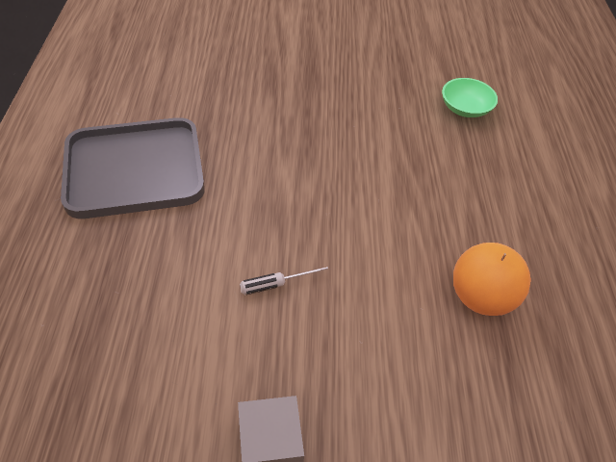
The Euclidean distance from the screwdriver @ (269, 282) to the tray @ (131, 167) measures 0.266 meters.
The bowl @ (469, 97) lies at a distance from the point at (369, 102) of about 0.157 meters.
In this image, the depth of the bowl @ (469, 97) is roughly 0.864 meters.
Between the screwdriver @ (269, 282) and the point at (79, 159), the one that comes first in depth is the screwdriver @ (269, 282).
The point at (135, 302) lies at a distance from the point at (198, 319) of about 0.076 meters.
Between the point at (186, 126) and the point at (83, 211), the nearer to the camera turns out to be the point at (83, 211).
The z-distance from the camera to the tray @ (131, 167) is 0.741 meters.
